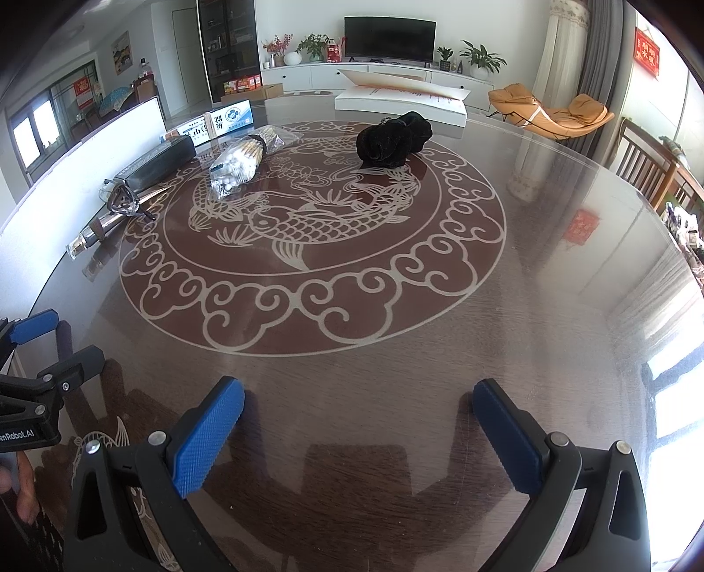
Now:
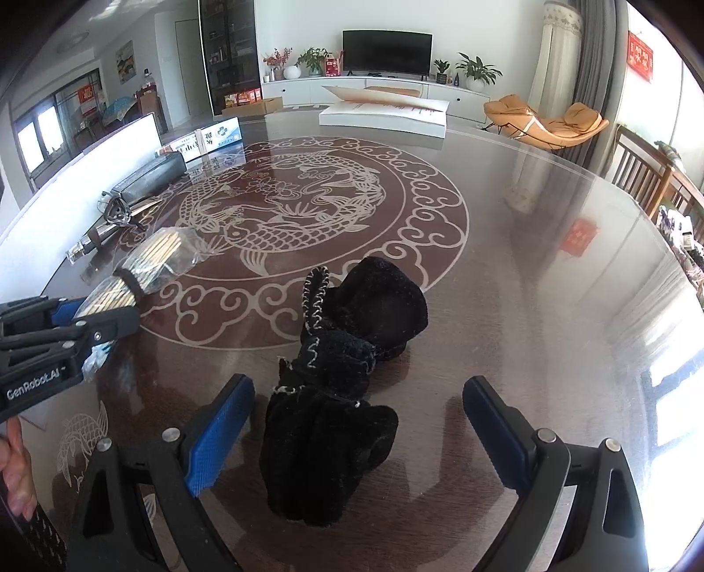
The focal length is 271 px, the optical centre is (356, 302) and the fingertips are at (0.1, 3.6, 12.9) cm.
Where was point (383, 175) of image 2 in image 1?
[413, 164]
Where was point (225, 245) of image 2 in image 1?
[252, 235]
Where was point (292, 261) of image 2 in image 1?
[333, 253]
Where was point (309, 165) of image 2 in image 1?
[333, 150]
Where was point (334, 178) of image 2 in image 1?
[363, 164]
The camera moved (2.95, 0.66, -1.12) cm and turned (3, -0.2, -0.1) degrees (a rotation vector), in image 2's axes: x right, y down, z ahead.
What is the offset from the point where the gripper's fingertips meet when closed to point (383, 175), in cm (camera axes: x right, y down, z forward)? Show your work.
Same point in image 1: (413, 164)
Lens distortion: too large to triangulate
Depth ≈ 25.5 cm
Right of the camera ≈ 2.8 cm
Down from the camera ≈ -12.9 cm
From the fingertips = (right, down, depth) − fingertips = (2.8, -12.9, 25.5) − (0.1, 3.6, 12.9) = (2.7, -16.5, 12.6) cm
Would the fingertips close on that exact spot? no
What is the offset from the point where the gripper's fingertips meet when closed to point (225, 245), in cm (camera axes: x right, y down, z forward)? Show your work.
Same point in image 1: (252, 235)
Lens distortion: too large to triangulate
Depth ≈ 18.9 cm
Right of the camera ≈ -10.2 cm
Down from the camera ≈ -4.4 cm
From the fingertips = (right, down, depth) − fingertips = (-10.2, -4.4, 18.9) − (0.1, 3.6, 12.9) = (-10.3, -8.0, 6.0) cm
Would the fingertips close on that exact spot? no
